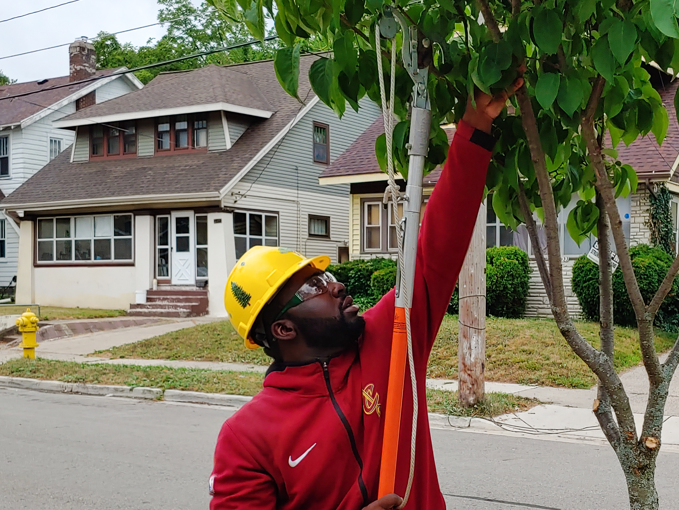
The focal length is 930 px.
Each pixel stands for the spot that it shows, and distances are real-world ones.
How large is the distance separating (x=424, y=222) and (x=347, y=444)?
0.57 m

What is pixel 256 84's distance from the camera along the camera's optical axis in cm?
3112

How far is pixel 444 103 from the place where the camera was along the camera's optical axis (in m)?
2.40

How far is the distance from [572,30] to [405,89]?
1.49 feet

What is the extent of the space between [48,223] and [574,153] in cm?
3012

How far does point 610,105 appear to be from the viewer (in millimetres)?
2343

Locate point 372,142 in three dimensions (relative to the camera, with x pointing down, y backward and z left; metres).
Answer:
(-3.28, -27.74, -1.01)

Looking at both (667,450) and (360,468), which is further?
(667,450)

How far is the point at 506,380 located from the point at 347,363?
13063 millimetres

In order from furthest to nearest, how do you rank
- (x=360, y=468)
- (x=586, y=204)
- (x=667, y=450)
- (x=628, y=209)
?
(x=628, y=209) → (x=667, y=450) → (x=586, y=204) → (x=360, y=468)

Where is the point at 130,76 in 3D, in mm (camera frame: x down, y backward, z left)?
(-7104, -39279, 8320)

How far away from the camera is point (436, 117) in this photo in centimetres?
245

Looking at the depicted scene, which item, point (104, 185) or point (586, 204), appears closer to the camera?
point (586, 204)

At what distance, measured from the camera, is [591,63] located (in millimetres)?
2256

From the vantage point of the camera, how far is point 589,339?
1737 cm

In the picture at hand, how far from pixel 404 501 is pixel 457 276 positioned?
558 millimetres

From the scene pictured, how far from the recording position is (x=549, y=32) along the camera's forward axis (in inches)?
79.8

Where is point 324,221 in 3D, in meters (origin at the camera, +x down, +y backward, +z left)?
(-1.08, -31.14, 0.46)

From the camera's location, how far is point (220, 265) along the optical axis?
87.7 ft

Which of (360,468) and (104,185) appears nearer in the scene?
(360,468)

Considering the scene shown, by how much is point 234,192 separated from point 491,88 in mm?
24982

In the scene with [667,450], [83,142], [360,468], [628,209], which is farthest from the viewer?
[83,142]

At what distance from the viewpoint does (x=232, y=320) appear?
2.20 m
